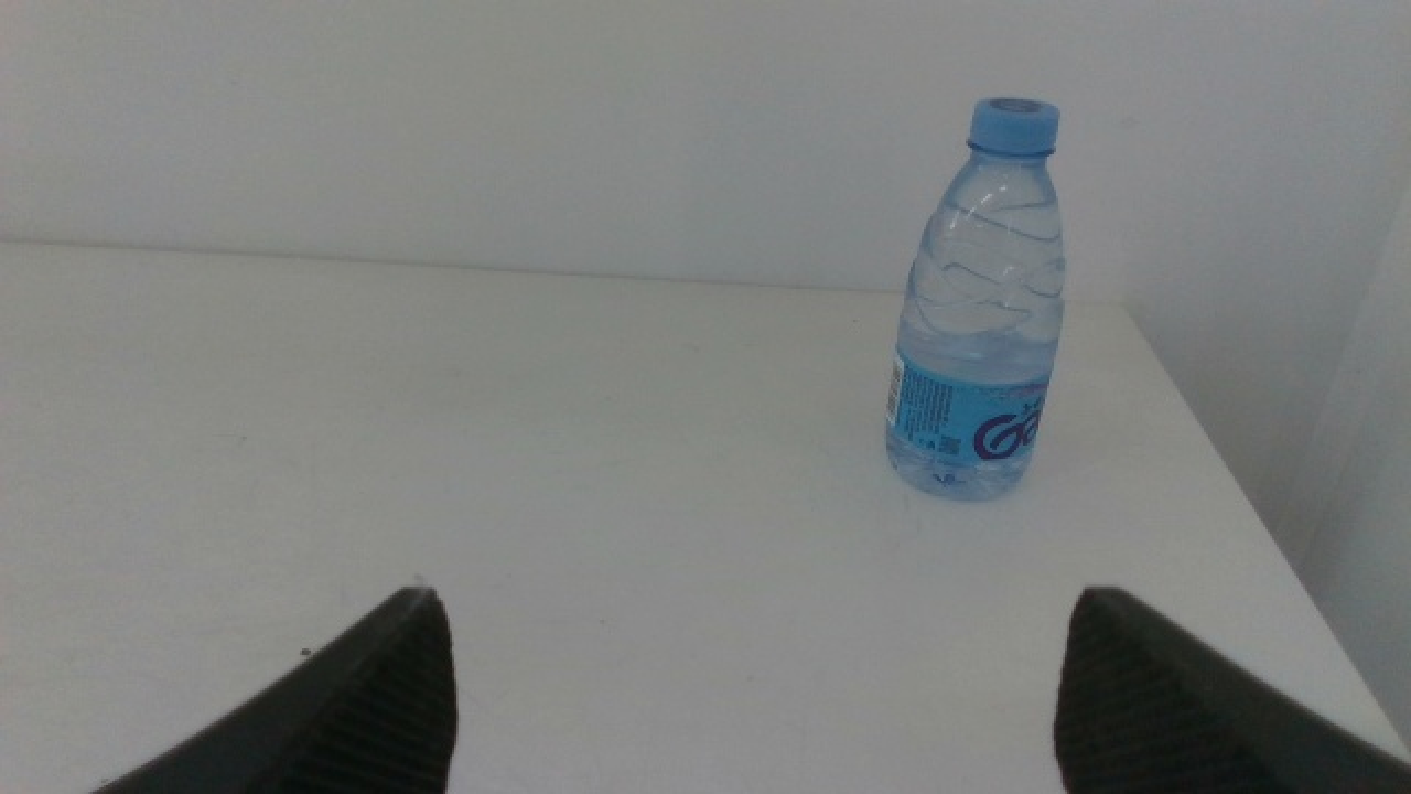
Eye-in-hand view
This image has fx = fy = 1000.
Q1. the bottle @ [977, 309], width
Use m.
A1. 0.063 metres

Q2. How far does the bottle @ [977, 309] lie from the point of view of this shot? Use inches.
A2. 15.3 inches

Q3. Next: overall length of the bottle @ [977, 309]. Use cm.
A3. 16.4 centimetres

